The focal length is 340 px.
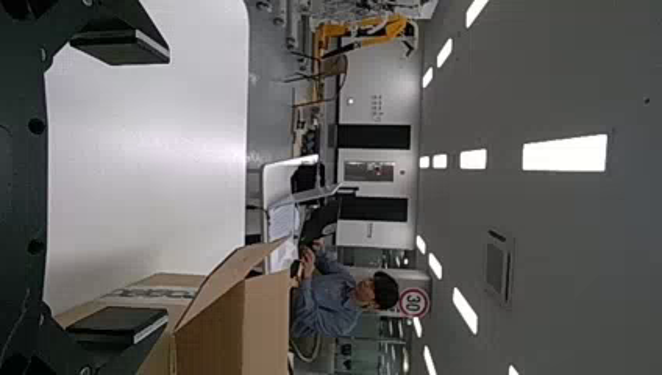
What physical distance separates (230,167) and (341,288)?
65.44 inches

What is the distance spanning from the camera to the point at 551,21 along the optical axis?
310.8 cm

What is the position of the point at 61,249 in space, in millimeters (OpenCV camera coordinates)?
(-214, 50, 265)

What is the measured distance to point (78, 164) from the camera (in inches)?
10.93

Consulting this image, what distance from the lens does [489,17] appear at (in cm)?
458.6

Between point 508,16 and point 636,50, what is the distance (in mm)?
2205

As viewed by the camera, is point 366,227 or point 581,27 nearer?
point 581,27

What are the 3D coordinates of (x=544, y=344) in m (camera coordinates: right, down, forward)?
(1.948, 1.458, 3.071)

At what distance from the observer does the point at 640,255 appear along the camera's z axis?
6.763 feet

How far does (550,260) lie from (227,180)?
3.313m

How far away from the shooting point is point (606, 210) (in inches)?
92.36

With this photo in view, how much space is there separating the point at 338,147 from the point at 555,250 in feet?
19.916

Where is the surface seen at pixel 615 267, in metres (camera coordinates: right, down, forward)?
(1.908, 0.553, 2.247)

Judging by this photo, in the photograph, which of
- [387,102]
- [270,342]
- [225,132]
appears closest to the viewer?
[270,342]

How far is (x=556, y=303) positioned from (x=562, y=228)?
66.2 cm

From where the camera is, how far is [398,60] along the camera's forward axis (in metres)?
8.082

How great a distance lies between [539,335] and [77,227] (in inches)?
151.61

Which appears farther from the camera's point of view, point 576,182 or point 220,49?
point 576,182

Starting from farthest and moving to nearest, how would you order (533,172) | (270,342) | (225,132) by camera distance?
1. (533,172)
2. (225,132)
3. (270,342)

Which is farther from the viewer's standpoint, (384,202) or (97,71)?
(384,202)

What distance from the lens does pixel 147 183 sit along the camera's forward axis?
366mm

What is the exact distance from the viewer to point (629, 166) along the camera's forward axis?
216.2 cm

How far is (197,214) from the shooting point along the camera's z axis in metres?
0.481
